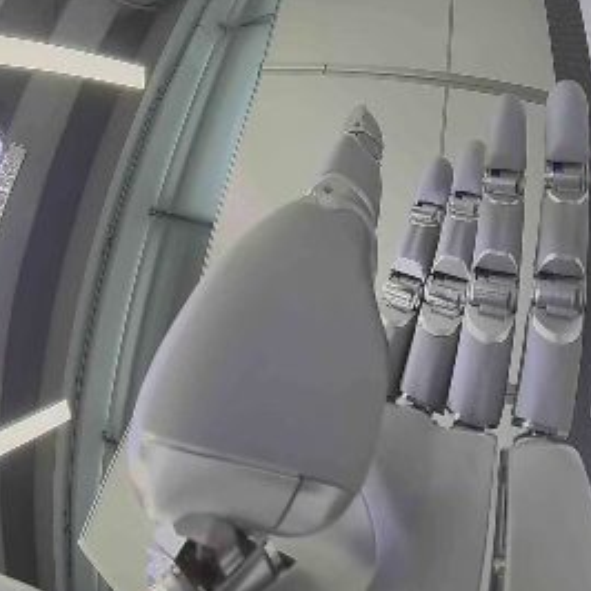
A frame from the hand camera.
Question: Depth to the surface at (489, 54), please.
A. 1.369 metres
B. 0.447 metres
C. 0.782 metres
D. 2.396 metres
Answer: C

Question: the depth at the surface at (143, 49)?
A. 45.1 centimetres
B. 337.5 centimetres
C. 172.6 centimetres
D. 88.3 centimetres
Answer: C

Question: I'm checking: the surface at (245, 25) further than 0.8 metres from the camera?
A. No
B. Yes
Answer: B

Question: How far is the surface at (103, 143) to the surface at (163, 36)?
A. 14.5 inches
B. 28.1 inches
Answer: B

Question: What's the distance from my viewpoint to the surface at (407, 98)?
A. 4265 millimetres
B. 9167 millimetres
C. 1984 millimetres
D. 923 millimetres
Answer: D

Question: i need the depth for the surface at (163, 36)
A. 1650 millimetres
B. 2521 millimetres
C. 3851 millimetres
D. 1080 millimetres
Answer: A

